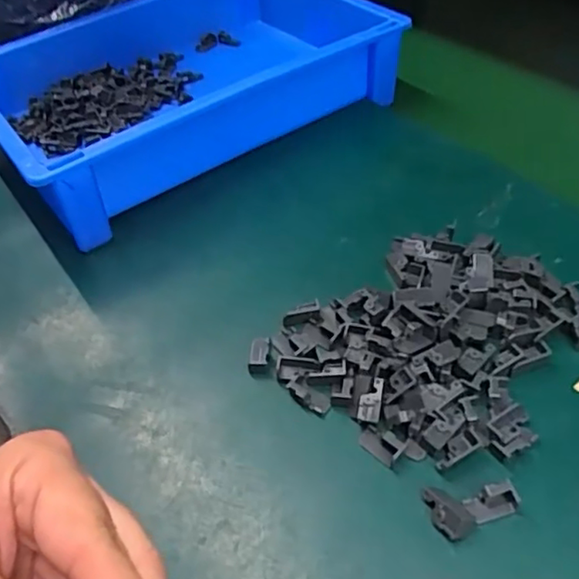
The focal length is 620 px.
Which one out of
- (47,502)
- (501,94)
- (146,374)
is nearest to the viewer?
(47,502)

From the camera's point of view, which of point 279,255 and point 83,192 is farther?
point 279,255

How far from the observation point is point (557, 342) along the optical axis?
33.2cm

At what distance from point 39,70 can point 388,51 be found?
10.90 inches

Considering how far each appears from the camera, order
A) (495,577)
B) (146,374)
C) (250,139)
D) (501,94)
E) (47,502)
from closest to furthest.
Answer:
(47,502)
(495,577)
(146,374)
(250,139)
(501,94)

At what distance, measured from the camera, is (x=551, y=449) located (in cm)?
29.7

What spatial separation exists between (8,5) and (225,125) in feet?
0.657

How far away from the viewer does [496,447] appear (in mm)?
290

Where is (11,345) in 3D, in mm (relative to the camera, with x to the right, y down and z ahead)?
(-161, 32, 351)

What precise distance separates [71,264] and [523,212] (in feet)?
0.972

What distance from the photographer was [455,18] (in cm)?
71.9

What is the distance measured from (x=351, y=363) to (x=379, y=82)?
0.265 m

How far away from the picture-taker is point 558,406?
1.023 ft

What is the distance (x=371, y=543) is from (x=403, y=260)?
0.160 metres

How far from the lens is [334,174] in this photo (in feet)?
1.439

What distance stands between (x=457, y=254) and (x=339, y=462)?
0.145 meters

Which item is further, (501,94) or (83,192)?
(501,94)

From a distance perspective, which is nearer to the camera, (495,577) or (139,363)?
(495,577)

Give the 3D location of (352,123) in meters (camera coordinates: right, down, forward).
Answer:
(0.049, -0.129, 0.477)

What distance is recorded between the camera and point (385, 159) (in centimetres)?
44.8

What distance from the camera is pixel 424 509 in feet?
0.923

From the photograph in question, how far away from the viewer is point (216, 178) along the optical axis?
0.438 m

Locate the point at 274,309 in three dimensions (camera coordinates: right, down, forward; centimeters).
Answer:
(-0.9, 1.2, 37.8)
